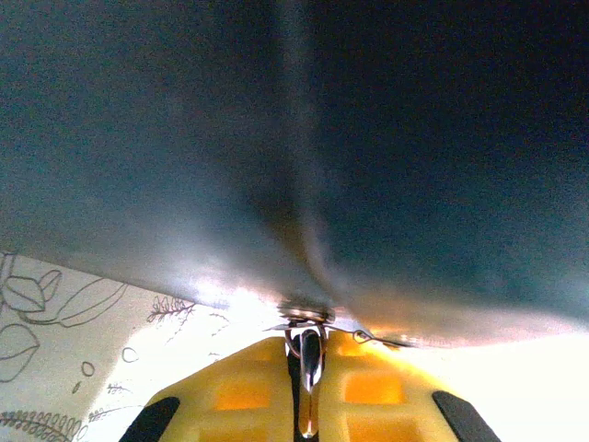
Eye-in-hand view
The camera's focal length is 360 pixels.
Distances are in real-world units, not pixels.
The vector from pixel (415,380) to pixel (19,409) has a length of 7.2 centimeters.
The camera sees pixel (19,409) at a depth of 6.4 centimeters.
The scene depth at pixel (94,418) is 8.1 centimeters.
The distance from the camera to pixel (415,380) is 6.7 centimeters.
